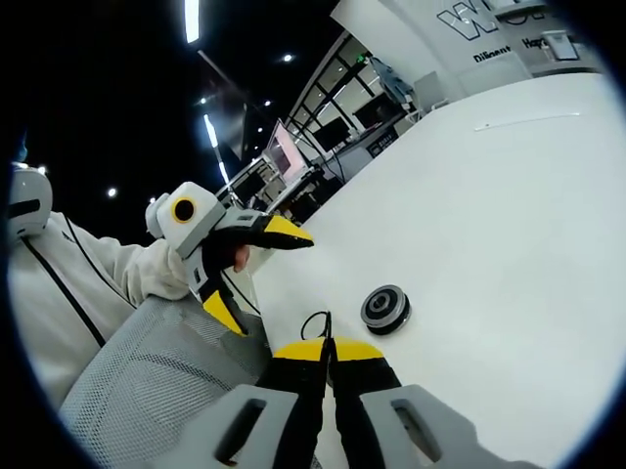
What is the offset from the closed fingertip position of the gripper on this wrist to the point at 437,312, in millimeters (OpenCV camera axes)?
(85, -6, 12)

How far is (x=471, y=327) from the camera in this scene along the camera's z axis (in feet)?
0.346

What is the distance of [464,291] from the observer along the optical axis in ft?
0.433

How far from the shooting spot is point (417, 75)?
5.076 feet

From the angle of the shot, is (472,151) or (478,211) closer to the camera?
(478,211)

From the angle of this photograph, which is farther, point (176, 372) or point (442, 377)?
point (176, 372)

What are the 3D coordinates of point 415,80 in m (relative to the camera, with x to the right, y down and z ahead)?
(1.018, -1.768, 1.612)

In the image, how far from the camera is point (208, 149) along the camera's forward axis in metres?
3.478

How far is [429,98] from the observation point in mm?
1624

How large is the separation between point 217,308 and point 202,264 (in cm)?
5.3

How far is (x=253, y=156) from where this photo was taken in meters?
4.872

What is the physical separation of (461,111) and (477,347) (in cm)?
77.6

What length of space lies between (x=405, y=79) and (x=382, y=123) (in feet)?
2.121

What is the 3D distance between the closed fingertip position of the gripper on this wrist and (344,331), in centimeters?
7.5

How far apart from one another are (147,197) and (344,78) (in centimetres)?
450.6

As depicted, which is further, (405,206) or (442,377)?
(405,206)

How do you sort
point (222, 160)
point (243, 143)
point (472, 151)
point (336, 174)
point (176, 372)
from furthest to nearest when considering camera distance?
1. point (222, 160)
2. point (336, 174)
3. point (243, 143)
4. point (472, 151)
5. point (176, 372)

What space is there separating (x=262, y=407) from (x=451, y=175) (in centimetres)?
35.3

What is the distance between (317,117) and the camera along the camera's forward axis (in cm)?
424.5

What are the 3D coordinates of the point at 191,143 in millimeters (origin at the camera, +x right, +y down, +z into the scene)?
(-2367, -1757, 2886)

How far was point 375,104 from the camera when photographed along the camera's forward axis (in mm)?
2649

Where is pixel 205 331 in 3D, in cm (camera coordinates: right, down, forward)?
(-16.9, 13.2, 24.5)

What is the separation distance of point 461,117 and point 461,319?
2.143 ft

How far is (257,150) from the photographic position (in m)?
4.821

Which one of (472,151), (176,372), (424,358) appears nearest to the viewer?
(424,358)

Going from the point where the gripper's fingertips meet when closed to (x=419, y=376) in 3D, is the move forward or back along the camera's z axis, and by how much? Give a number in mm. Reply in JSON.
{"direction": "back", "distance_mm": 19}

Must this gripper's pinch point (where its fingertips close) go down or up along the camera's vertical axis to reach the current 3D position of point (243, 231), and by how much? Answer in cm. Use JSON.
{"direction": "up", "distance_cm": 7.2}
